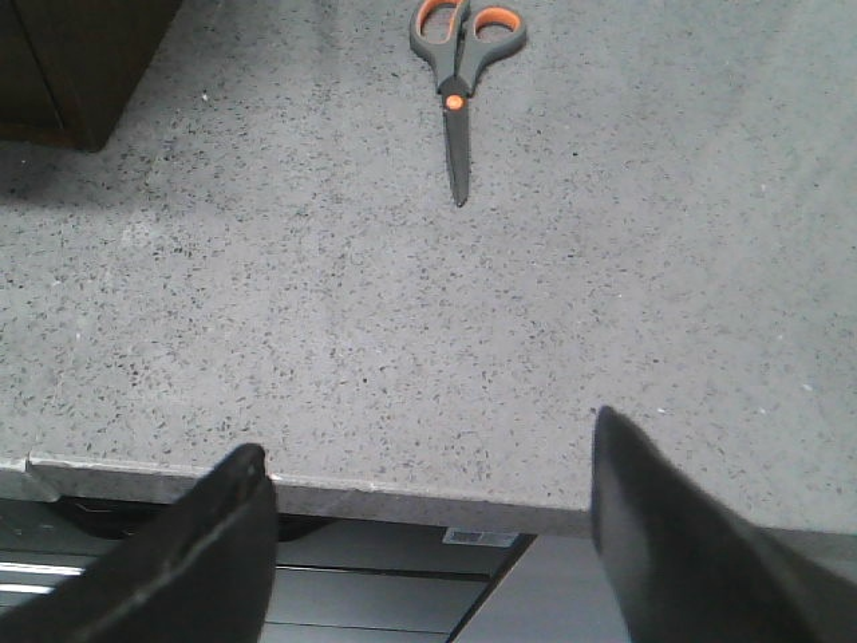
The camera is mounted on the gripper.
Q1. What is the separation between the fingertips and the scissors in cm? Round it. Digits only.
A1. 37

